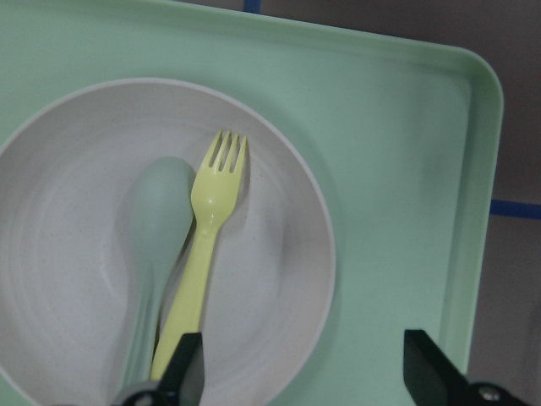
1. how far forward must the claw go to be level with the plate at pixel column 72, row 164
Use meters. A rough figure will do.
0.07m
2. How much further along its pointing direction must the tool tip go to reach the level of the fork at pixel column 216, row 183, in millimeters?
73mm
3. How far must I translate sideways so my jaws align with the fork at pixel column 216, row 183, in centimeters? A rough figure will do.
left 4cm
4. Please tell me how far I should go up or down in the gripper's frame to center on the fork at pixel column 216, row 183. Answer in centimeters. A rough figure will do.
up 6cm
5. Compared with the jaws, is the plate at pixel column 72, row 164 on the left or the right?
left
